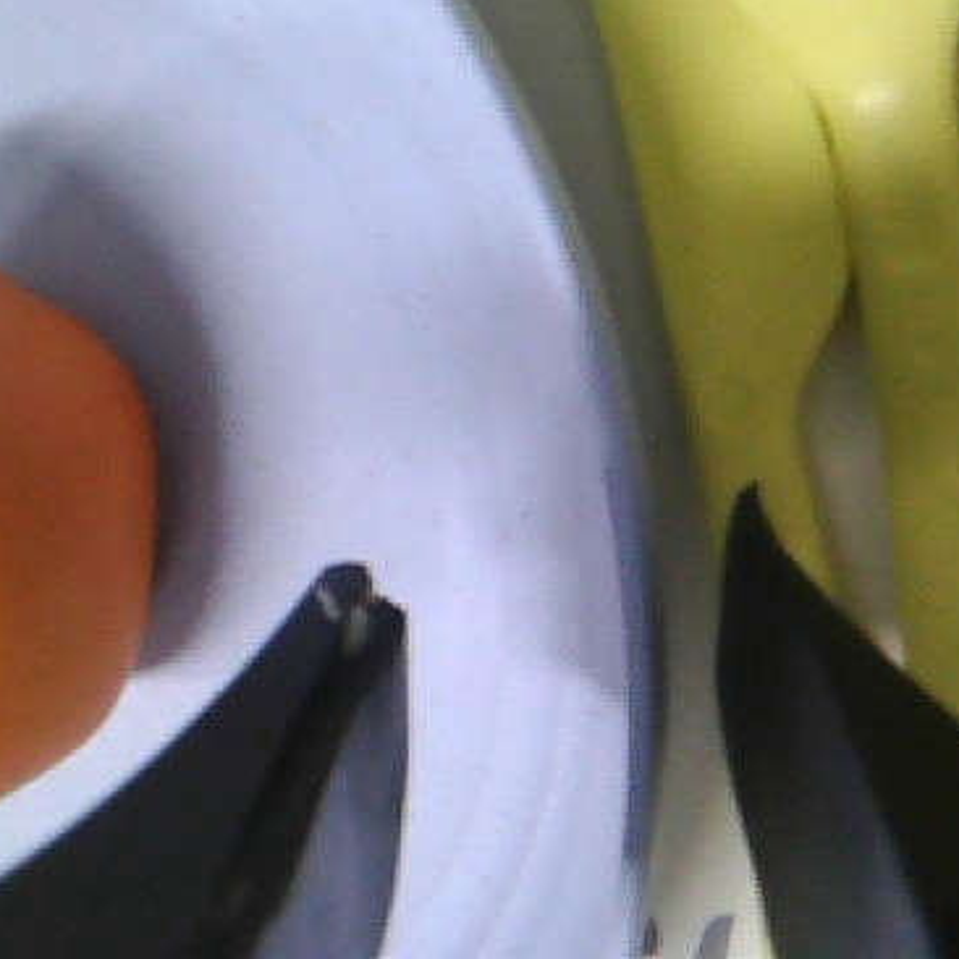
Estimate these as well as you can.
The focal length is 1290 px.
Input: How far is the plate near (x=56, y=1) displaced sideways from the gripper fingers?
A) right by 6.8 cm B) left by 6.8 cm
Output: B) left by 6.8 cm
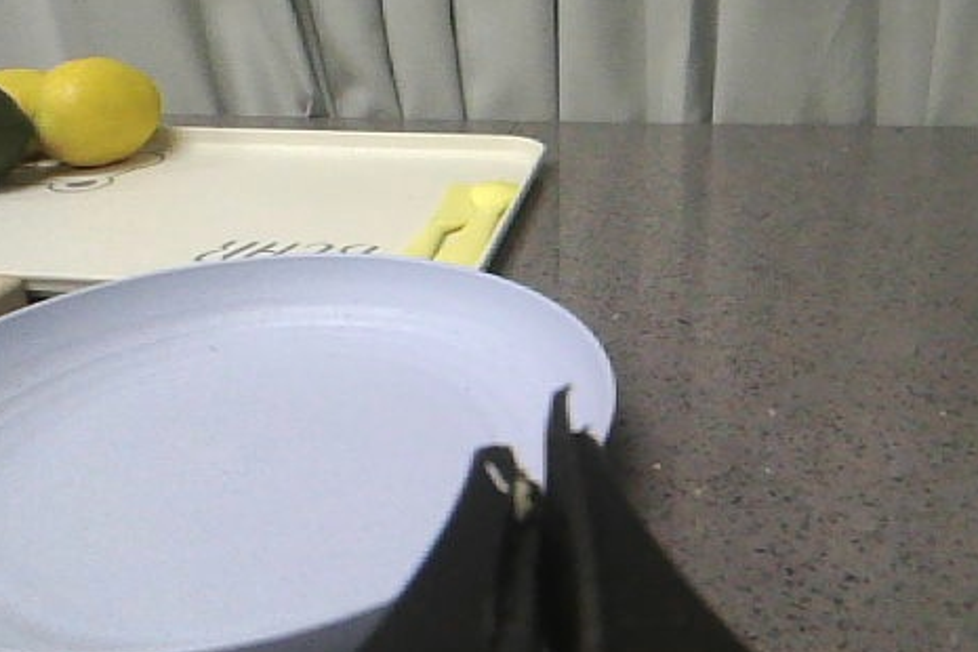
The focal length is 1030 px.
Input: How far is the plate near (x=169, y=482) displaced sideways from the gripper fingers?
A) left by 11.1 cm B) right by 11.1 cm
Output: A) left by 11.1 cm
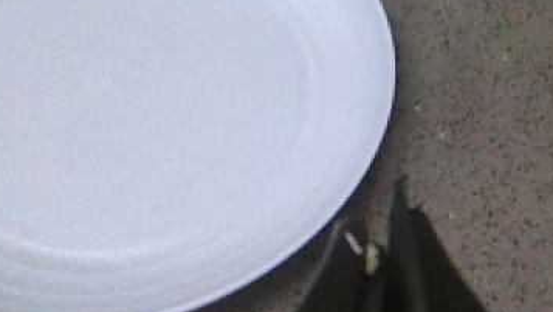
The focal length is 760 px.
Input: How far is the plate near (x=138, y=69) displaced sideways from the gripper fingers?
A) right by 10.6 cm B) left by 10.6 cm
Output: B) left by 10.6 cm
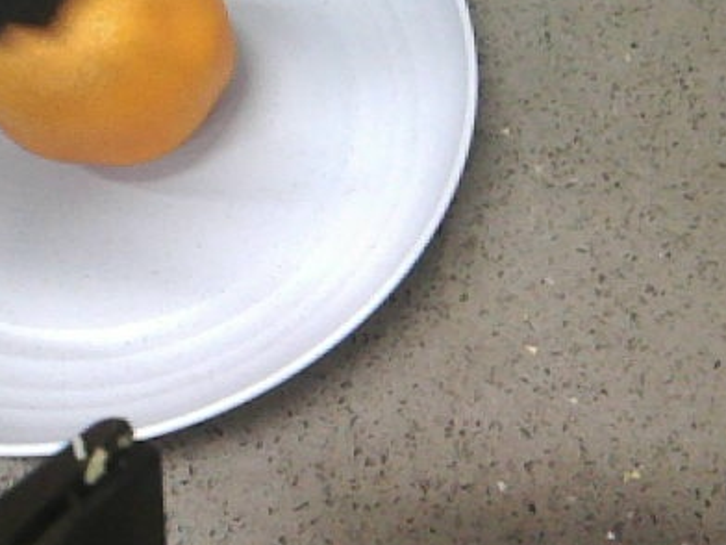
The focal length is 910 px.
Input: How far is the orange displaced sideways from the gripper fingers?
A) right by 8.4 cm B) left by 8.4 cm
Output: B) left by 8.4 cm
